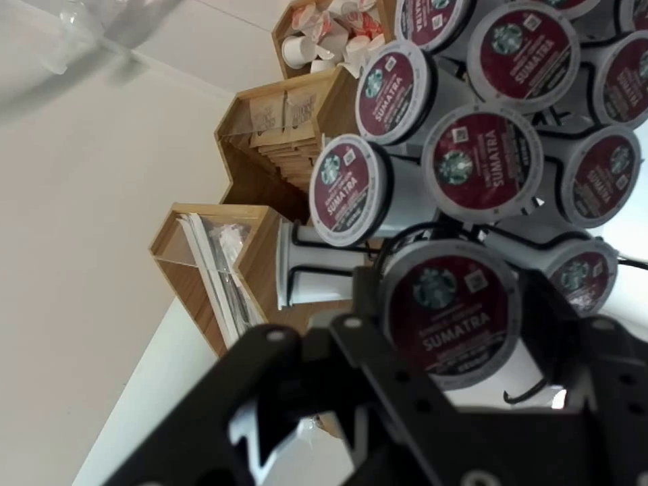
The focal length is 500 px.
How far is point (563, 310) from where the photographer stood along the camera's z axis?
13.0 centimetres

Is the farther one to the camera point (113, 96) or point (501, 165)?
point (113, 96)

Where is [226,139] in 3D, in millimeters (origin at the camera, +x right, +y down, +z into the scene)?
(-100, -107, 522)

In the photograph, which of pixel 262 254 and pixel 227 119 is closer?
pixel 262 254

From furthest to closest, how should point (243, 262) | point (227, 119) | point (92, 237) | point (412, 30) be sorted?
point (92, 237)
point (227, 119)
point (243, 262)
point (412, 30)

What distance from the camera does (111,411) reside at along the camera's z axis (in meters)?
0.540

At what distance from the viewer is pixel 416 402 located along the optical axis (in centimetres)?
8.7

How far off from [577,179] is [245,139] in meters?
0.367

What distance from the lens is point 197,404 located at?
0.311ft

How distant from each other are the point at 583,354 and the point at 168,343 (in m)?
0.515

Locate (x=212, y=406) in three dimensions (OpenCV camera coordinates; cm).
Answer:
(-2.1, 3.0, 9.4)

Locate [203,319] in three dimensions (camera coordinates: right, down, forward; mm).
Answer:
(-127, 81, 533)

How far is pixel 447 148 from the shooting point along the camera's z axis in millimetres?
203

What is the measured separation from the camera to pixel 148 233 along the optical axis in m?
0.595

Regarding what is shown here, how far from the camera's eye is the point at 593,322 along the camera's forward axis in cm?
12.1

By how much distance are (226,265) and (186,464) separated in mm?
371

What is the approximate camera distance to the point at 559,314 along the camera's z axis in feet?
0.422

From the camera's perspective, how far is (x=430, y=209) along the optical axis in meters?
0.213

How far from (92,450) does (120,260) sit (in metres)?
0.202

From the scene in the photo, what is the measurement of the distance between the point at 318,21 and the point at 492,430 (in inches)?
20.10

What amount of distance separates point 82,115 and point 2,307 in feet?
0.776

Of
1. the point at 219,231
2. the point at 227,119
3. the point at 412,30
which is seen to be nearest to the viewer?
the point at 412,30

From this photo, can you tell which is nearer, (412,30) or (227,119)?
(412,30)
